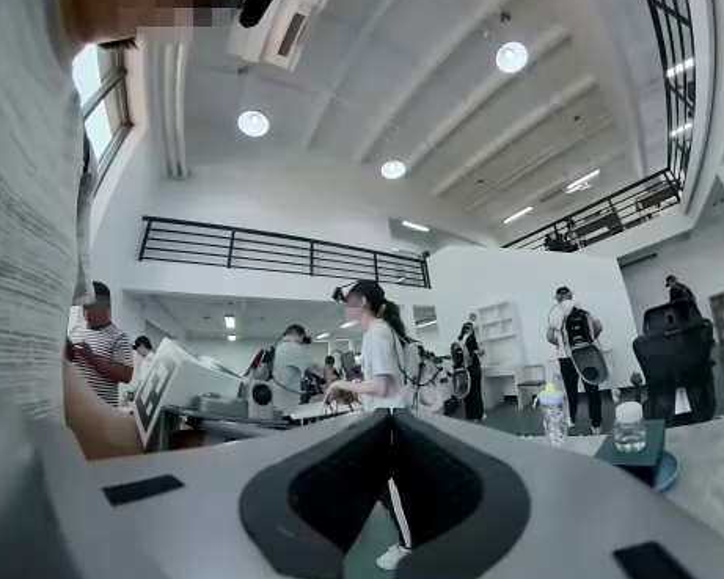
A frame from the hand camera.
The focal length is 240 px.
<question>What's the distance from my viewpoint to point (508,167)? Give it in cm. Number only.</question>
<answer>583.1</answer>
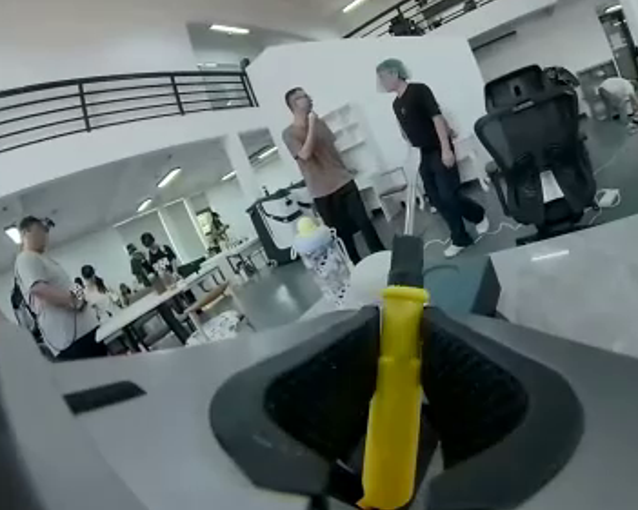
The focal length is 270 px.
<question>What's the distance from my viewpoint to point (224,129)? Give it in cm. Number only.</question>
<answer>451.7</answer>
